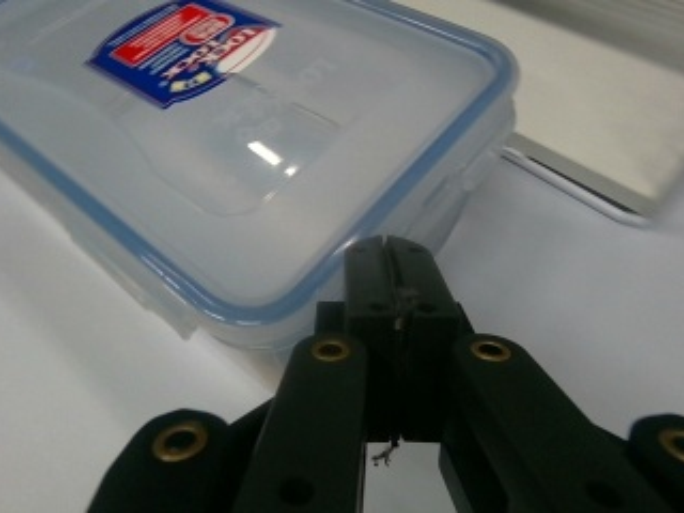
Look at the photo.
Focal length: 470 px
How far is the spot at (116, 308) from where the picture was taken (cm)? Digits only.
17.4

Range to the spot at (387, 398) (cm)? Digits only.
8.0

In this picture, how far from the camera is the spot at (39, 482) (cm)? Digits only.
14.1

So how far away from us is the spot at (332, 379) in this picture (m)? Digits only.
0.067

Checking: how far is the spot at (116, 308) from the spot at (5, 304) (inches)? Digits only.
1.8

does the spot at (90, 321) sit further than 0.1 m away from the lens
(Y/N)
Y

